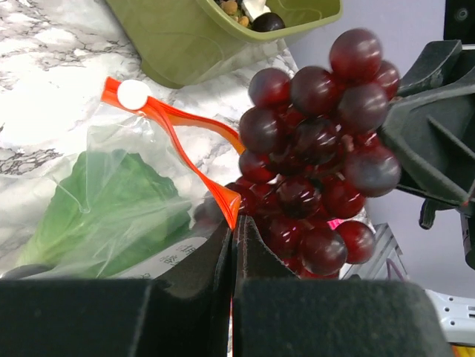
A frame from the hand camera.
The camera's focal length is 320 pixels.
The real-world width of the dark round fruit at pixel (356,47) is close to 2.0 centimeters.
